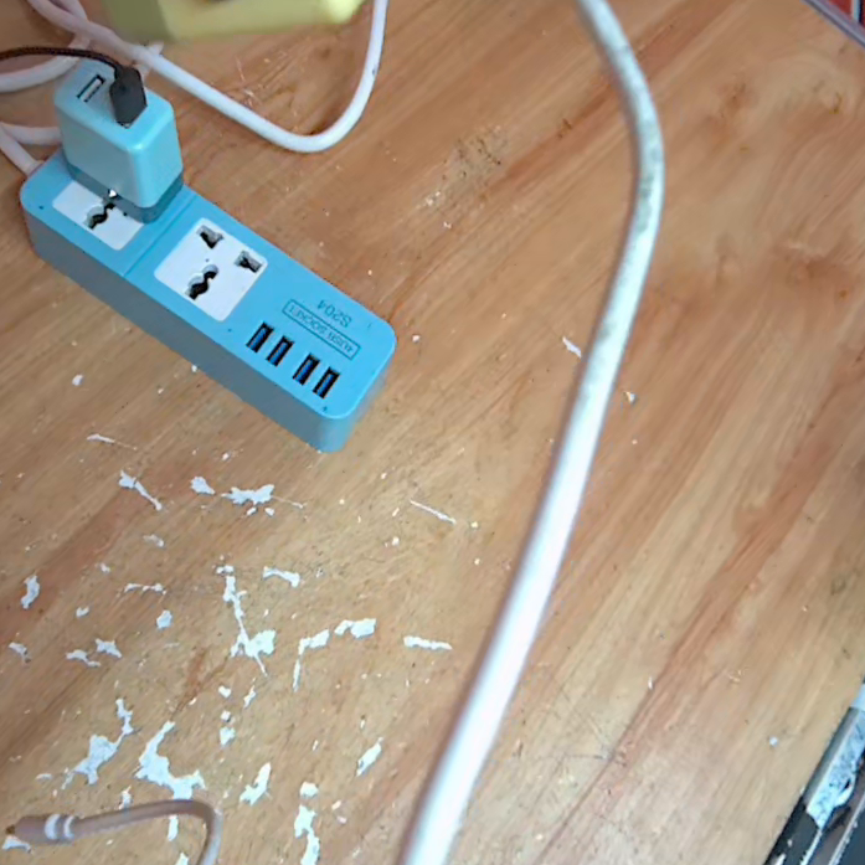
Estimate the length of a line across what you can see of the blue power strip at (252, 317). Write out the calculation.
Real size ≈ 15.9 cm
Opposite edges: (38, 170), (370, 398)
Size in pixels = √((370 - 38)² + (398 - 170)²) = 403 px
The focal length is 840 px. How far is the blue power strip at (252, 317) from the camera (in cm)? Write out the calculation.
Distance = focal length × real size / size in pixels = 840 × 15.9 / 403 = 33.1 cm
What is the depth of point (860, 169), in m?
0.463
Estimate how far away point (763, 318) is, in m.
0.415
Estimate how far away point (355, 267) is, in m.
0.385
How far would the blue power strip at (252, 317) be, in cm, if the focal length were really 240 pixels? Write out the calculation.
Distance = focal length × real size / size in pixels = 240 × 15.9 / 403 = 9.5 cm
